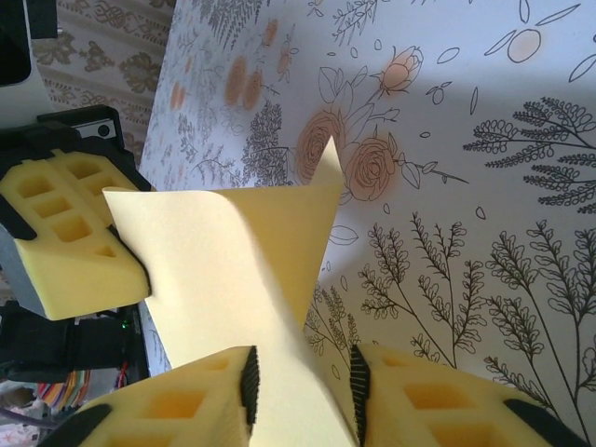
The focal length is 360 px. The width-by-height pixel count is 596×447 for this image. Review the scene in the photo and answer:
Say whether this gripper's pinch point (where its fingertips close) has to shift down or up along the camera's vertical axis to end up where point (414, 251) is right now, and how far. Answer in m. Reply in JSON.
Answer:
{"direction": "up", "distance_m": 0.026}

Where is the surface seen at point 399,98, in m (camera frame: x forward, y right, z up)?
(0.140, 0.038, 0.048)

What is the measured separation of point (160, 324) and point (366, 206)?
0.09 metres

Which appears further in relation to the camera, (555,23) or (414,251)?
(414,251)

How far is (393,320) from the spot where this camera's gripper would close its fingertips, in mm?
48

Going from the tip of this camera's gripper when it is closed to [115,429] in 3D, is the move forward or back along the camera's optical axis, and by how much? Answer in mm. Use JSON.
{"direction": "back", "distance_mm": 38}

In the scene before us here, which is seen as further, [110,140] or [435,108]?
[110,140]

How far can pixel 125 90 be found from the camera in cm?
62.2

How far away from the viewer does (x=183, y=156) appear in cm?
39.2

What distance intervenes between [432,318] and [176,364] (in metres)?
0.10

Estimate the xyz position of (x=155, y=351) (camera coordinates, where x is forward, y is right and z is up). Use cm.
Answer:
(40.0, -16.1, -14.2)

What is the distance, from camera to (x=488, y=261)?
10.4 centimetres

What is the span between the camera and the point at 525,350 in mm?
92

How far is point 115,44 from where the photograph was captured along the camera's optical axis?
587mm

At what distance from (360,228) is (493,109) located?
0.06 m

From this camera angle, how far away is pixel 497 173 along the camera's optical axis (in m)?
0.10

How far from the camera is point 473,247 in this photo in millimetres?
108

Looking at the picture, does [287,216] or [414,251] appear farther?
[414,251]

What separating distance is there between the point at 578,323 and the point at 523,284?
0.048 feet

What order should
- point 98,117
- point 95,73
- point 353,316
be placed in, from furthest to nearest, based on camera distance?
point 95,73, point 98,117, point 353,316

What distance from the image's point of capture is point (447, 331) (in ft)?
0.37

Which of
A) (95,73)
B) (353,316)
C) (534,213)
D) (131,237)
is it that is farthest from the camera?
(95,73)

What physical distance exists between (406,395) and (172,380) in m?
0.05

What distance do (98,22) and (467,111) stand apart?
64.8 centimetres

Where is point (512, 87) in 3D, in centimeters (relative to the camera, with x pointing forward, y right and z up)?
(10.4, 6.1, 3.9)

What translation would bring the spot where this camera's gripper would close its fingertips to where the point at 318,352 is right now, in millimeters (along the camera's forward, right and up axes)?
(69, 7, -22)

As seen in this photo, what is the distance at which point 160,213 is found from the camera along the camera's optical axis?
104 millimetres
